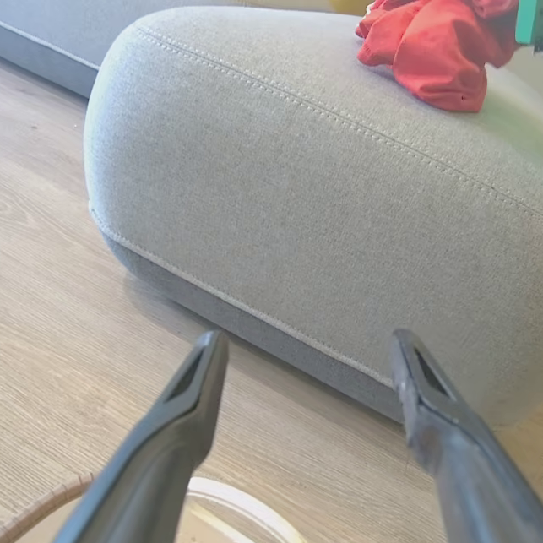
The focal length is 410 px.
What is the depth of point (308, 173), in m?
0.372
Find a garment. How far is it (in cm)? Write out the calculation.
Pixel: (436, 39)
Edge pixels: (358, 56), (511, 56)
Span in pixels = 511 - 358 = 153 px
Real span: about 14.0 cm
Distance from the camera = focal length * real span / span in pixels = 410 * 14.0 / 153 = 37.5 cm
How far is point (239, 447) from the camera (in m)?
0.468
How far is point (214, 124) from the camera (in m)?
0.379
